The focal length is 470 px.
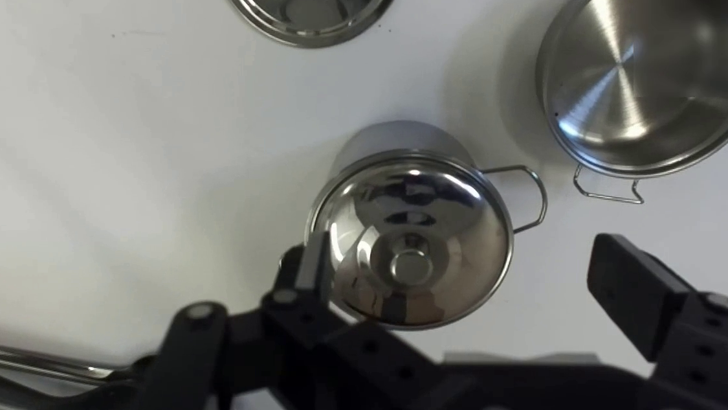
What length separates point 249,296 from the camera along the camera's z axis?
0.321 meters

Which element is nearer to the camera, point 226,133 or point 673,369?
point 673,369

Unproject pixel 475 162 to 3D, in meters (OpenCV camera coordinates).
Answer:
(0.066, -0.025, 0.280)

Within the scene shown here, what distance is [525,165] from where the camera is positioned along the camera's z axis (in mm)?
277

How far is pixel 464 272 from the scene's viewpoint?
0.735ft

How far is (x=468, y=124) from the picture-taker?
270 millimetres

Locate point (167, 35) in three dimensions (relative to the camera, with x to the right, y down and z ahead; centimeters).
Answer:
(-10.7, -9.3, 26.0)

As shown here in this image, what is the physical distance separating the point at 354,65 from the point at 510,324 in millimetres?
197

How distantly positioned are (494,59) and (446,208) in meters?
0.096

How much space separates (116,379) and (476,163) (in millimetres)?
286

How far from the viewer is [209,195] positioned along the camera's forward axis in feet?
0.966

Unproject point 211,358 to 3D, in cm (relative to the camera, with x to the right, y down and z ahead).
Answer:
(-3.0, 3.0, 9.4)

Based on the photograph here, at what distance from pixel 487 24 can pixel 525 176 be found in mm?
90

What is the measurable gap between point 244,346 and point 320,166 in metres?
0.183

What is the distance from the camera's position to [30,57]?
0.268 m

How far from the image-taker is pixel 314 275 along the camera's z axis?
0.127m

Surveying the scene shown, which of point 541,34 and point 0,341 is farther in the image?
point 0,341

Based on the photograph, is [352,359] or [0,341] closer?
[352,359]

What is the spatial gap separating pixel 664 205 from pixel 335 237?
0.201 meters

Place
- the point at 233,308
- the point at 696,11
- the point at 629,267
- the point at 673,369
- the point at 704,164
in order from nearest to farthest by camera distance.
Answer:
the point at 673,369 < the point at 629,267 < the point at 696,11 < the point at 704,164 < the point at 233,308

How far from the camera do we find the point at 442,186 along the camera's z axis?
0.700 ft

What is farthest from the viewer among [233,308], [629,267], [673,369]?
[233,308]

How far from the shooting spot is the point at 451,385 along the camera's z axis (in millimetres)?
81
